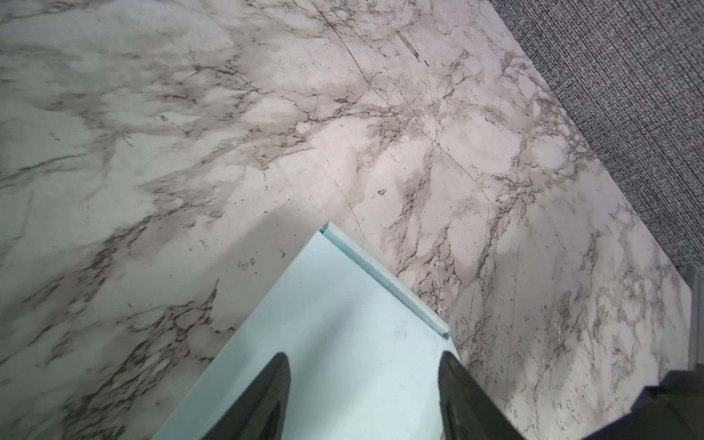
As for pixel x=229, y=353 and pixel x=631, y=116, the farther away is pixel x=631, y=116.
Pixel x=482, y=206 sits 27.0 centimetres from the camera.
From where the picture was taken, pixel x=245, y=305 is about 15.1 centimetres away.
The straight-line distance between pixel x=631, y=116 and pixel x=229, y=353 is 67.7 centimetres.
